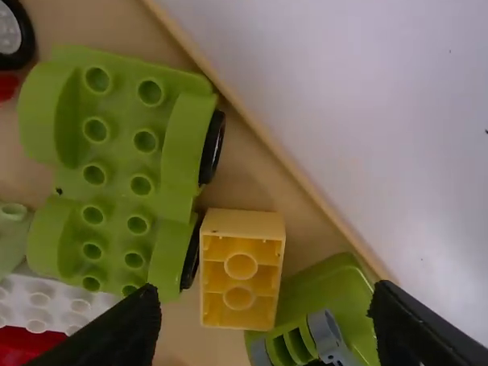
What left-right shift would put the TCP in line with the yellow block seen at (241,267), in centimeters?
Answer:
1.0cm to the left
